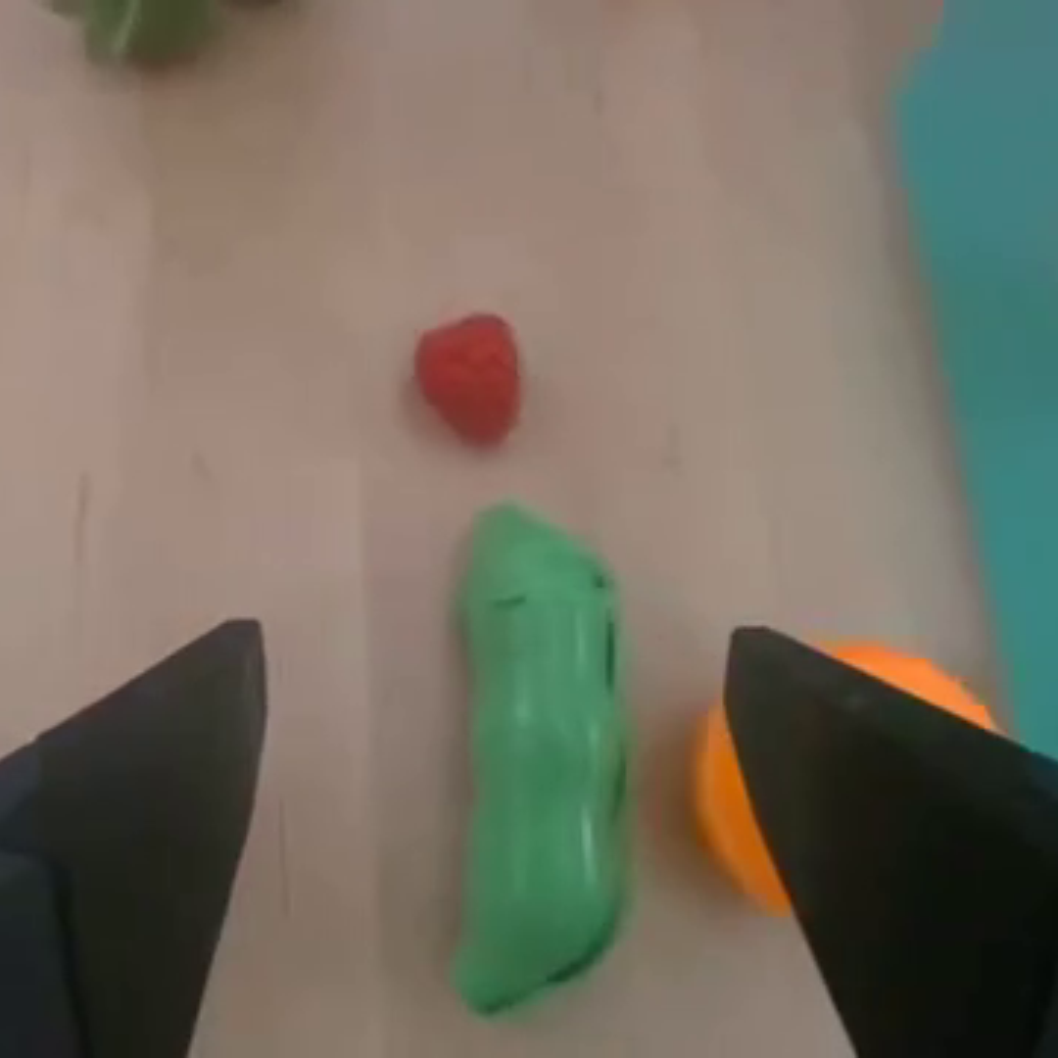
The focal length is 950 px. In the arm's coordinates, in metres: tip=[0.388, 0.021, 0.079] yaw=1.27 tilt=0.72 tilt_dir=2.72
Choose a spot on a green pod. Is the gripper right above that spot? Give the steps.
Green pod: at (548, 850)
Where the gripper would land: (416, 768)
Error right in the image ≈ 0.021 m
Error up in the image ≈ -0.017 m
Image right, in the arm's axes = (cos(yaw), sin(yaw)) = (cos(1.27), sin(1.27)) = (0.296, 0.955)
Image up, in the arm's axes = (-sin(yaw), cos(yaw)) = (-0.955, 0.296)
Move = error right × image right + error up × image up = 0.021 × (0.296, 0.955) + (-0.017) × (-0.955, 0.296) = (0.022, 0.015) m
Target = tip + move = (0.388, 0.021) + (0.022, 0.015) = (0.410, 0.036) m
Length of the move = √(0.022² + 0.015²) = 0.027 m
Lined up (within 0.02 m)? 0.027 ≥ 0.02, so no
